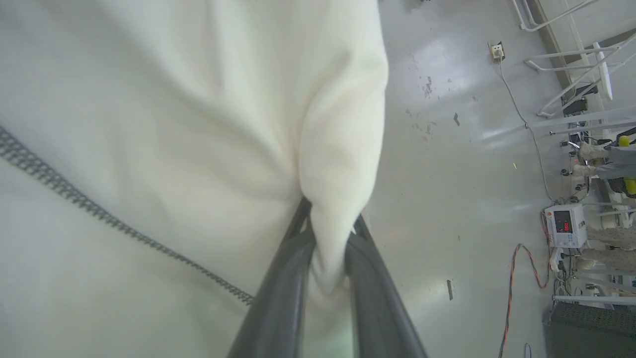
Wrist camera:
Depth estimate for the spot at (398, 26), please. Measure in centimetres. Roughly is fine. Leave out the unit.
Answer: 92
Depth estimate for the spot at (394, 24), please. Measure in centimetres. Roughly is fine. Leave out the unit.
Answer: 91
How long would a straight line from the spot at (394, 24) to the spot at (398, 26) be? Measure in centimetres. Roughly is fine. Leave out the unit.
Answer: 2
